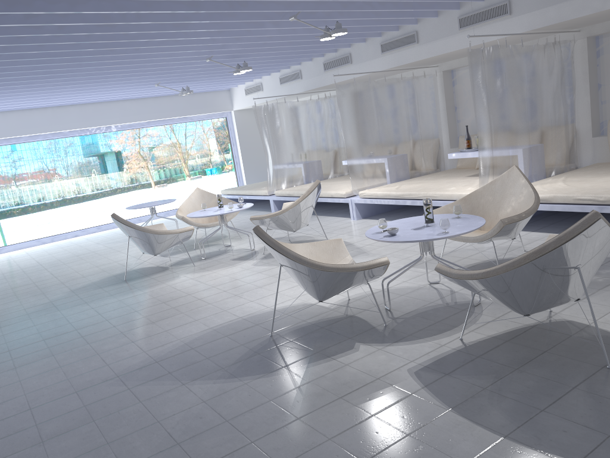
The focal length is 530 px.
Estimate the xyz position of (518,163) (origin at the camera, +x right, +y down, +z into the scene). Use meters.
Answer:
(2.34, -0.72, 5.80)

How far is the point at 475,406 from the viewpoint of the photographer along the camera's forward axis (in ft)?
7.72

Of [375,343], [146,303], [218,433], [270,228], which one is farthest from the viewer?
[270,228]

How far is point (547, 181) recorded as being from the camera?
5526 mm

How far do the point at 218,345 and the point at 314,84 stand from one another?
647cm

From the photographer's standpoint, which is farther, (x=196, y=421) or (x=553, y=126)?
(x=553, y=126)

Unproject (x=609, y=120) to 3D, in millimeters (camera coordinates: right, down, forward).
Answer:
(3588, -1276, 6234)

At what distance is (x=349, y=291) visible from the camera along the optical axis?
4.26 metres

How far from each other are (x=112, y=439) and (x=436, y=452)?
5.02 ft

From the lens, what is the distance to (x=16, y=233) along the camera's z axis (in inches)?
436

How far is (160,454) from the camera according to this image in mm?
2365

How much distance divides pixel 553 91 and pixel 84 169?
9.59 metres

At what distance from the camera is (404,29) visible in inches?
283

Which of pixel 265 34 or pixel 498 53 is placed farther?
pixel 265 34

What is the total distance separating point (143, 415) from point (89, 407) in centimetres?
41

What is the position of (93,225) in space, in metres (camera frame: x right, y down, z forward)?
(-4.76, -0.09, 11.91)

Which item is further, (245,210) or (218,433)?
(245,210)

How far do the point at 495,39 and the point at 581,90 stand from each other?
4.26ft

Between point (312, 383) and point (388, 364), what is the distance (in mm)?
436

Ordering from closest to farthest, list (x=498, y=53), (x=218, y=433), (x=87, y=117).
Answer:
(x=218, y=433) < (x=498, y=53) < (x=87, y=117)

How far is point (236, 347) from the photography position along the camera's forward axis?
11.4ft

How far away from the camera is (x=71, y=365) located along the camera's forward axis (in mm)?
3602

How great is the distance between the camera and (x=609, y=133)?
619 cm
